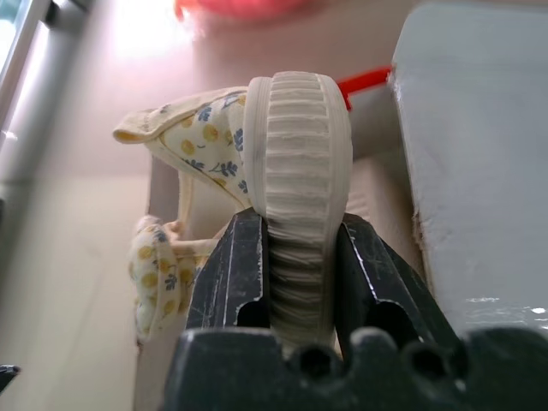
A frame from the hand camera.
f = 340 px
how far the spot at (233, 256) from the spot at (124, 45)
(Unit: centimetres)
41.1
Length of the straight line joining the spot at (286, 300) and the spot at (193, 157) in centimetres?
6.0
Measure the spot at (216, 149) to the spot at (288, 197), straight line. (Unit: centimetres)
4.1
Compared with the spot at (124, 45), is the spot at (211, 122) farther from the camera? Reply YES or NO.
NO.
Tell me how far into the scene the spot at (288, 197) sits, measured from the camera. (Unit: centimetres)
7.9
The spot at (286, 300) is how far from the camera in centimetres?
7.9
